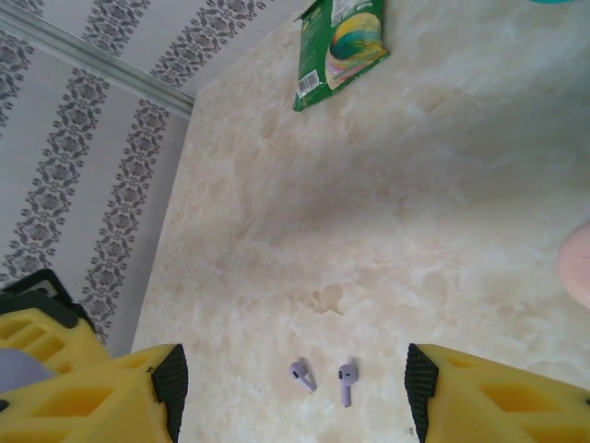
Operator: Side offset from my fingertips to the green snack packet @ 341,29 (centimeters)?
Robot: To line the gripper up with the green snack packet @ 341,29, it needs to move 5 cm right.
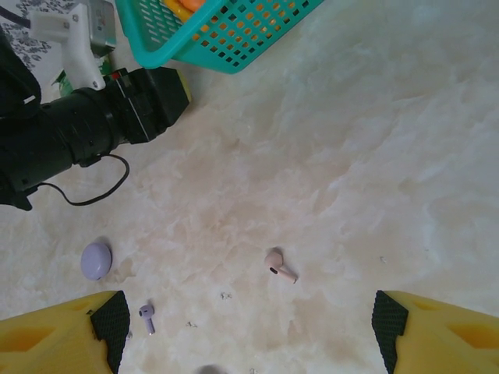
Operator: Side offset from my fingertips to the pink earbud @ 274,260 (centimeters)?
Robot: To line the gripper up with the pink earbud @ 274,260, it needs to move 2 cm right.
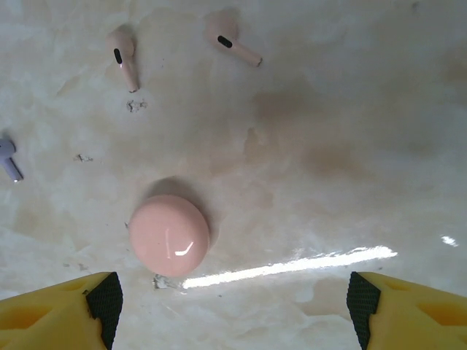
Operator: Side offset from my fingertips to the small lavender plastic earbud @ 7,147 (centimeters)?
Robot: To line the gripper up with the small lavender plastic earbud @ 7,147, it needs to move 16 cm left.
